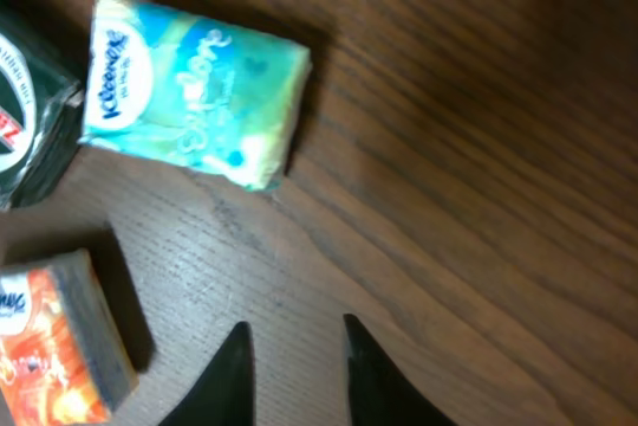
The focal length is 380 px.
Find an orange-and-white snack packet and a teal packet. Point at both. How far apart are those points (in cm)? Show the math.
Orange-and-white snack packet: pixel (32, 309), depth ≈ 15.6 cm
Teal packet: pixel (197, 81), depth ≈ 12.6 cm
Gap in the image plane ≈ 11.2 cm
Depth gap = 15.6 − 12.6 = 3.0 cm
Distance = √(gap in the image plane² + depth gap²) = √(11.2² + 3.0²) = 11.6 cm
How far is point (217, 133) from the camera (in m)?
0.13
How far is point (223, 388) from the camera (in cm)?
6.4
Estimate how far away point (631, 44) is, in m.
0.14
